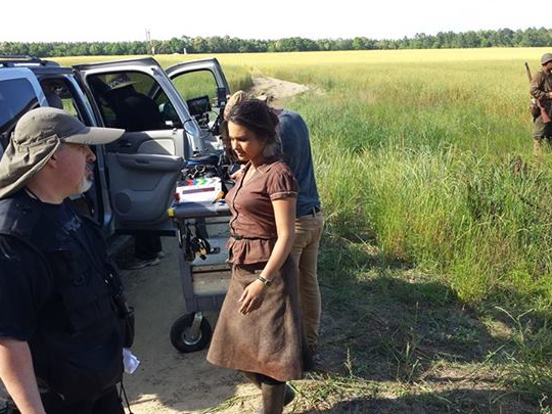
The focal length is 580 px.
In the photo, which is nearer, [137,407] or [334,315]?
[137,407]

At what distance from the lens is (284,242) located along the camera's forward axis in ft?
7.95

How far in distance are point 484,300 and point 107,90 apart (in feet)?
12.5

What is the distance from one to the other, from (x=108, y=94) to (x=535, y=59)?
143ft

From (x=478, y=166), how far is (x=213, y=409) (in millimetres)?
3988

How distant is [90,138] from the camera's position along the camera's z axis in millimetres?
1748

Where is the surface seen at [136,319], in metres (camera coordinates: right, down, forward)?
(-1.02, 0.82, 4.28)

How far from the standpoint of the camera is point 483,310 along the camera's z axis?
4103 mm

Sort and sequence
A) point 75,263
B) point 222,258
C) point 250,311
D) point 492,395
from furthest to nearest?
point 222,258 → point 492,395 → point 250,311 → point 75,263

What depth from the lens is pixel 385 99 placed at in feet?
51.7

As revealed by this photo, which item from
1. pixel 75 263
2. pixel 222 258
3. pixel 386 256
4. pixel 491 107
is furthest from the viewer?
pixel 491 107

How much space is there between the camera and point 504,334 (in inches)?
151

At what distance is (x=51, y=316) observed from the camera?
1.73 m

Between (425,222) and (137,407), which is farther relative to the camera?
(425,222)

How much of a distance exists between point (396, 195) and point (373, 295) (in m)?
1.40

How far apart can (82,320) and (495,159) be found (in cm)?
631

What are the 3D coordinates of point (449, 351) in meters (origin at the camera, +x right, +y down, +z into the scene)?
(1.09, 0.91, 3.62)

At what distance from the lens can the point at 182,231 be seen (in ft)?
11.2

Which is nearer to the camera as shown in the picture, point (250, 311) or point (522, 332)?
point (250, 311)

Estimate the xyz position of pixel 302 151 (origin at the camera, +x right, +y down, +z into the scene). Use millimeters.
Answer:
(142, -301, 3163)

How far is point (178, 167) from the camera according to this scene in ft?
16.5

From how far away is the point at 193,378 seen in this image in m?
3.48

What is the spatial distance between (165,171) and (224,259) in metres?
1.65
